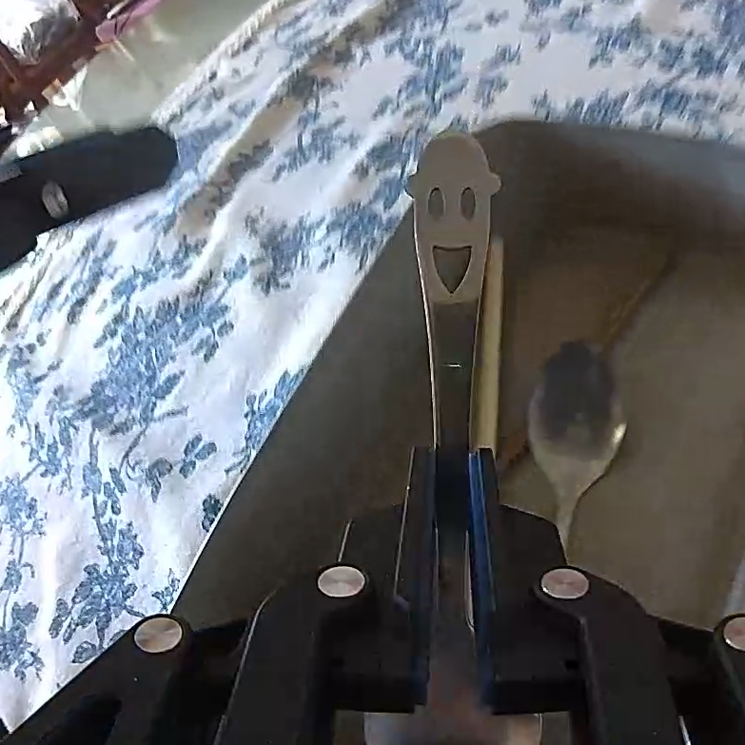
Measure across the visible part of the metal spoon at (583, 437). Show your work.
Physical span ≈ 3.0 cm
Edges: (530, 450), (626, 428)
Span in pixels = √((626 − 530)² + (450 − 428)²) = 98 px
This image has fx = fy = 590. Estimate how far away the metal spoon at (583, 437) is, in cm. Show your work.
Distance from the camera = focal length × physical span ÷ span in pixels = 590 × 3.0 ÷ 98 = 18.1 cm
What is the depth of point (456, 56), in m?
0.324
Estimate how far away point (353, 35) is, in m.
0.378
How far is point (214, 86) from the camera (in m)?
0.412
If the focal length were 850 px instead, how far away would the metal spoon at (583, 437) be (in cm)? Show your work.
Distance from the camera = focal length × physical span ÷ span in pixels = 850 × 3.0 ÷ 98 = 26.0 cm
